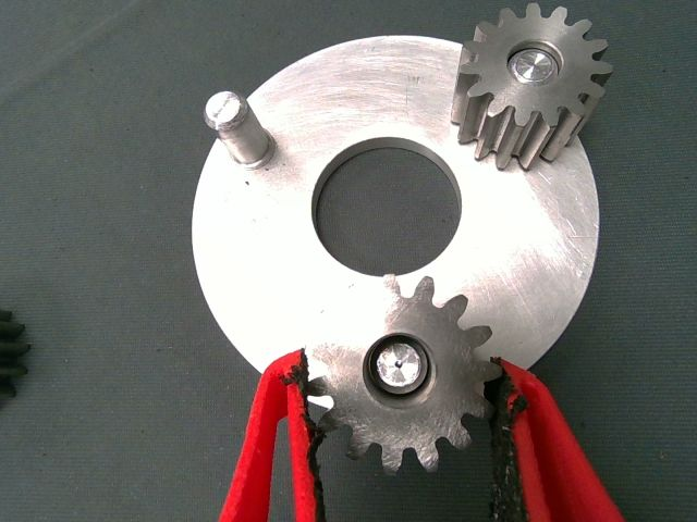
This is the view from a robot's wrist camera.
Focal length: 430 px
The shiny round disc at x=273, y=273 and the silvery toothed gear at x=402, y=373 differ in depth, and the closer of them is the silvery toothed gear.
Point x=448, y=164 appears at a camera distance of 14.3 centimetres.
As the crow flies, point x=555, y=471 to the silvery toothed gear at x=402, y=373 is 3.1 centimetres.
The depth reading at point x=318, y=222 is 15.0 centimetres.
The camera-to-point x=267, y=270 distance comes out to 14.0 centimetres.
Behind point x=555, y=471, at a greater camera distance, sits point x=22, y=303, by 8.5 centimetres.
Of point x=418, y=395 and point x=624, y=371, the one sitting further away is point x=624, y=371.
